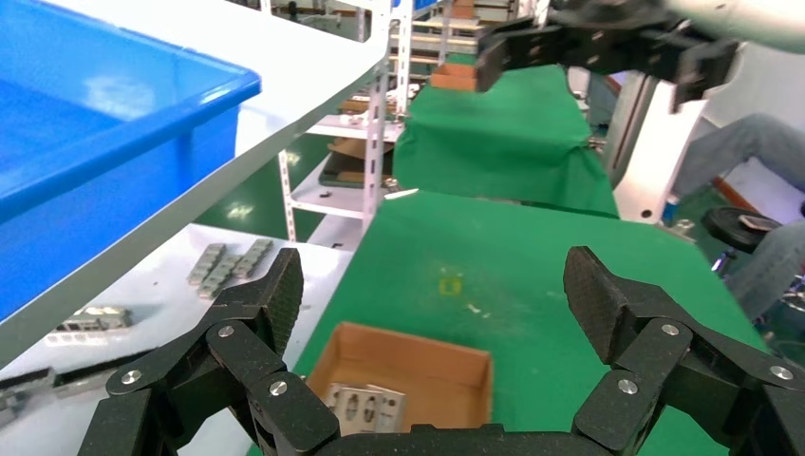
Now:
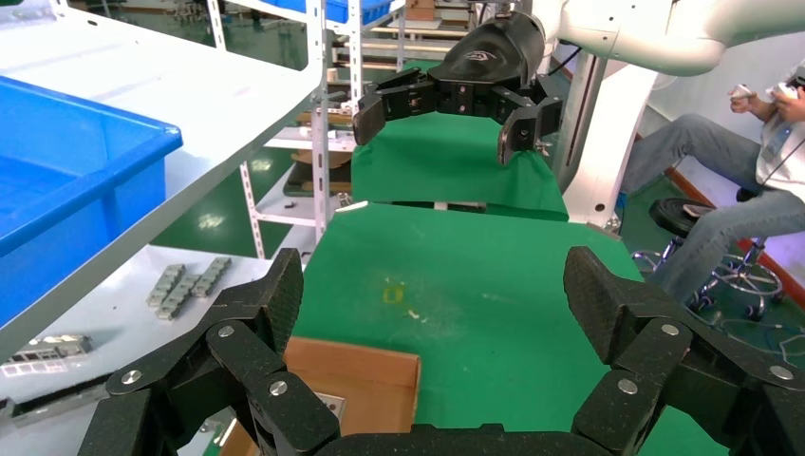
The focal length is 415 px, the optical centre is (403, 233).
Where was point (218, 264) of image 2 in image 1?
[260, 246]
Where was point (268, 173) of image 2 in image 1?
[298, 165]
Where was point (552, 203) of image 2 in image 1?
[602, 204]
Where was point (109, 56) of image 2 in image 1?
[168, 19]
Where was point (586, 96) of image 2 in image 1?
[639, 99]
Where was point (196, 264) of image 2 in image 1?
[237, 245]
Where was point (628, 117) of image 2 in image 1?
[686, 118]
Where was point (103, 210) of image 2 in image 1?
[177, 154]
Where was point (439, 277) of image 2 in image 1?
[499, 271]
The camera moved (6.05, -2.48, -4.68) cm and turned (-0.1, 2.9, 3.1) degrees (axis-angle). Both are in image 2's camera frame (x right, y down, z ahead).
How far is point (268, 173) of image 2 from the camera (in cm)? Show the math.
Match in image 1: (298, 165)
Lens distortion: small
With the camera's turn undone = (298, 165) rotated by (0.1, -2.9, -3.1) degrees = (272, 170)
Shift in x = 272 - 268 = 4 px, too small to triangulate
Estimated depth ≈ 262.7 cm
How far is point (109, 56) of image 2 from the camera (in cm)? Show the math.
Match in image 1: (168, 19)
Lens distortion: small
With the camera's turn undone = (168, 19) rotated by (0.1, -2.9, -3.1) degrees = (127, 25)
Shift in y = 25 - 56 = -31 px
Pixels from centre = 25 - 233 = -208 px
Depth = (focal length × move down - pixels from centre × move ahead) / shift = (415 × (-2.48) - (-208) × (-4.68)) / (-31) = (-1029.2 - 973.44) / (-31) = -2002.64 / (-31) = 64.6 cm
